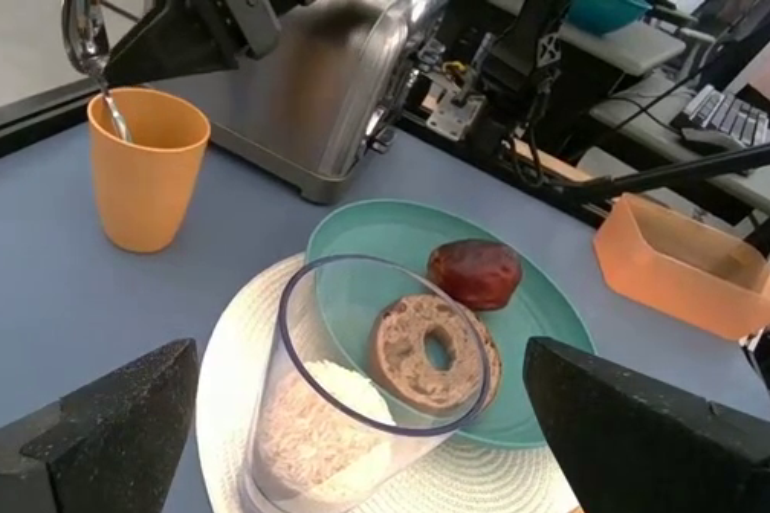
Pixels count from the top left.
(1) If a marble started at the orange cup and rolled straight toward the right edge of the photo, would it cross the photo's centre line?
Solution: yes
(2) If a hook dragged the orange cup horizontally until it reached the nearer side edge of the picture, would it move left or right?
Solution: left
